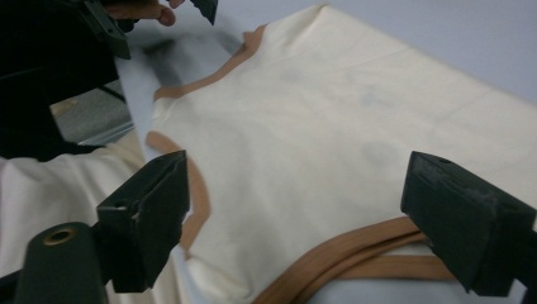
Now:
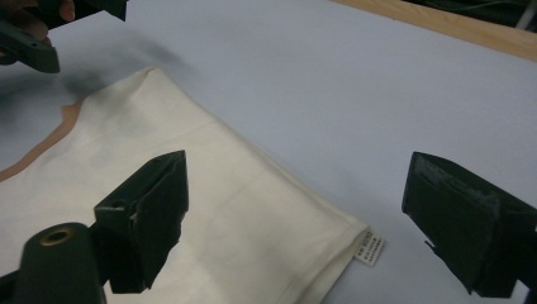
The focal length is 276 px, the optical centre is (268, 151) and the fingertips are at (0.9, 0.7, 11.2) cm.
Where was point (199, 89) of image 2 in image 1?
[384, 17]
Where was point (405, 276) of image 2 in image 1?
out of view
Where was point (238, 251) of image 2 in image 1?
[475, 159]
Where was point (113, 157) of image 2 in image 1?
[304, 75]
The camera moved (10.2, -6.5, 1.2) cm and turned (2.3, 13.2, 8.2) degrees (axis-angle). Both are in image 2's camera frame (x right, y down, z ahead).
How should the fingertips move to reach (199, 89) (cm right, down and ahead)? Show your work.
In image 1: (384, 17)
Lens distortion: small
Corrected for the turn = (384, 17) rotated by (-2.3, -13.2, -8.2) degrees = (296, 28)
Shift in x = 296 - 199 = 97 px
Pixels from centre = 296 - 268 = 28 px
Depth = (focal length * move right - pixels from centre * move ahead) / shift = (276 * 10.2 - 28 * 1.2) / 97 = (2815.2 - 33.6) / 97 = 2781.6 / 97 = 28.7 cm
Right of the camera = (x - centre x) * depth / focal length = (199 - 268) * 28.7 / 276 = -7.2 cm
Down from the camera = (y - centre y) * depth / focal length = (89 - 151) * 28.7 / 276 = -6.4 cm
Offset = (right, down, depth) - fingertips = (-7.2, -6.4, 28.7) - (0.9, 0.7, 11.2) = (-8.1, -7.1, 17.5) cm
Between the fingers? no
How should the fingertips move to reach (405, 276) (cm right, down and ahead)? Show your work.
In image 1: out of view, so can't triangulate
Depth by eye ≈ 15.5 cm
Right of the camera = (x - centre x) * depth / focal length = (405 - 268) * 15.5 / 276 = 7.7 cm
Down from the camera = (y - centre y) * depth / focal length = (276 - 151) * 15.5 / 276 = 7.0 cm
Offset = (right, down, depth) - fingertips = (7.7, 7.0, 15.5) - (0.9, 0.7, 11.2) = (6.8, 6.3, 4.3) cm
Between the fingers? no
